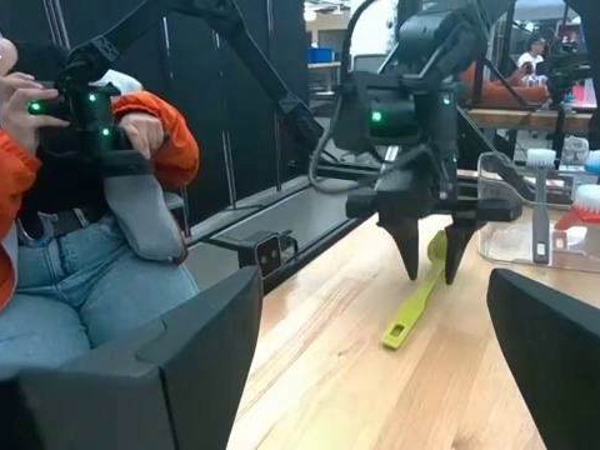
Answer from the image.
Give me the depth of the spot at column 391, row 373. 13.1 inches
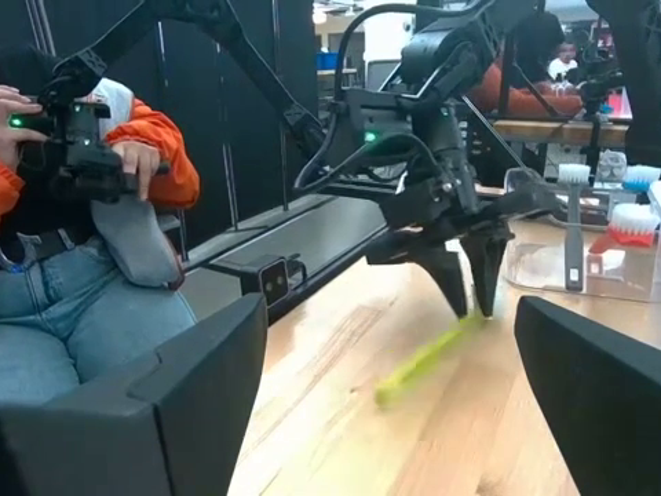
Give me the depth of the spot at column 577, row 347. 3.1 inches
